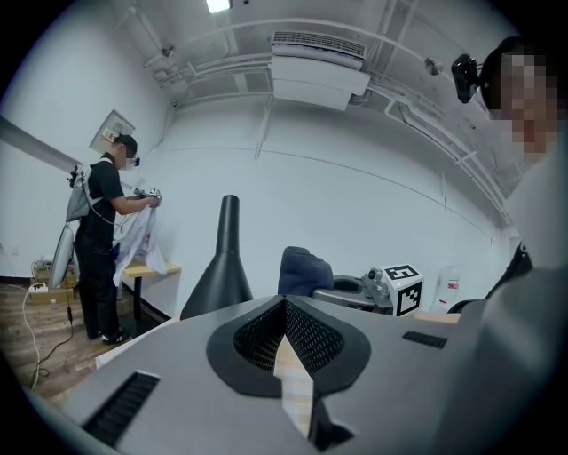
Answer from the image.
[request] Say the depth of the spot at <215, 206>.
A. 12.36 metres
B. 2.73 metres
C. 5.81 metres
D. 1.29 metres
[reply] D
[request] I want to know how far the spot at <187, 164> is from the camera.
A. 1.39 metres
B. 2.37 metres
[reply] A
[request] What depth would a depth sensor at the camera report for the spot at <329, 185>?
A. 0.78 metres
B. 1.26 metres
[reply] B
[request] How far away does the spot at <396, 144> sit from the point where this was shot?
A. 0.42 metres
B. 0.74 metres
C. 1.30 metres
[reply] C
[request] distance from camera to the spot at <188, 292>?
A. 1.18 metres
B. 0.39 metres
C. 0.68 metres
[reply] A
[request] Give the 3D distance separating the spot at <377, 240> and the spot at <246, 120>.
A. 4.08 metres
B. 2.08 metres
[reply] B
